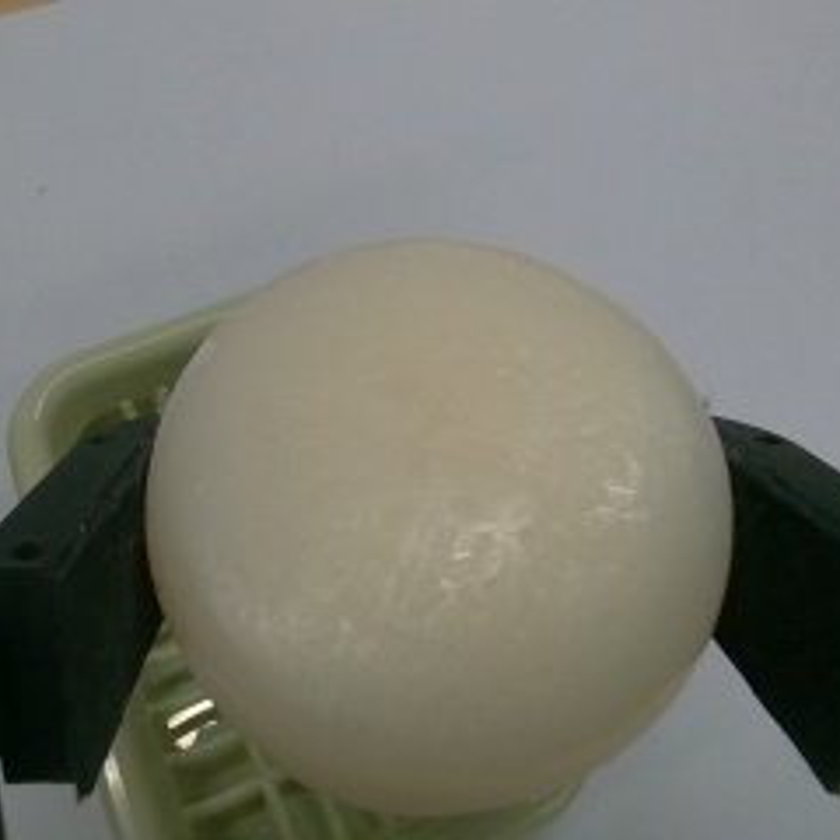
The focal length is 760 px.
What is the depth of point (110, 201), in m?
0.231
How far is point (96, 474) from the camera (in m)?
0.082
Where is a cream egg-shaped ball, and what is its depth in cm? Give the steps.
Location: (439, 481)
Opposite edges: (148, 528), (729, 528)
Apparent size = 729 - 148 = 581 px
Real size ~ 5.9 cm
Distance = focal length * real size / apparent size = 760 * 5.9 / 581 = 7.7 cm
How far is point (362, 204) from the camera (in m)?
0.231
